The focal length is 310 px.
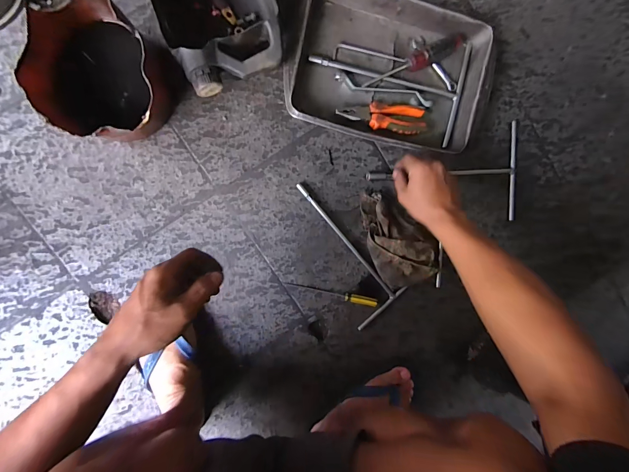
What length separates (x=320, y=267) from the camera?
1.988 feet

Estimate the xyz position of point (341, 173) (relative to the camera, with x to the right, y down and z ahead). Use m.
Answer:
(0.051, -0.118, 0.592)

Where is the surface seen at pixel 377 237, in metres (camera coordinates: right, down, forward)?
(0.118, 0.003, 0.580)

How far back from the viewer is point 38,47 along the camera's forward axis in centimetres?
42.2

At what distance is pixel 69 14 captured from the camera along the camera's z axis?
430 mm

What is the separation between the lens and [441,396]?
2.126ft

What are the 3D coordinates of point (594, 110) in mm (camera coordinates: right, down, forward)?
(572, -256, 635)

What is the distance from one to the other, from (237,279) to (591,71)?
0.807 metres

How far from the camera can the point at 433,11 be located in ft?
1.773

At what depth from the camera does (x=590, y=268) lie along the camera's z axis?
621mm

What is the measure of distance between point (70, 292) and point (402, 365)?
0.636 metres

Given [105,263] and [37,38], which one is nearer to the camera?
[37,38]

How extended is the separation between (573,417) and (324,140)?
501 millimetres

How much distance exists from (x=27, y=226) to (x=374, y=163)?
62.2 centimetres

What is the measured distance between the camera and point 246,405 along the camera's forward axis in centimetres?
61.2

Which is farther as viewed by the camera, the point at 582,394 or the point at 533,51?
the point at 533,51

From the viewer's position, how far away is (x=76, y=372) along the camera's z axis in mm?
286

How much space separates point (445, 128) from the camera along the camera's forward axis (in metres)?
0.598

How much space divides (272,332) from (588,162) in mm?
722

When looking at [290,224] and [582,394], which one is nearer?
[582,394]

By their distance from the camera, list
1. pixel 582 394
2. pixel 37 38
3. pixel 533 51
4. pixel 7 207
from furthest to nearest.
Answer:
pixel 533 51 > pixel 7 207 > pixel 37 38 > pixel 582 394

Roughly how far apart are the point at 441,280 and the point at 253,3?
617 millimetres

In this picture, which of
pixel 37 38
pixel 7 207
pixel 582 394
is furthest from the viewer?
pixel 7 207
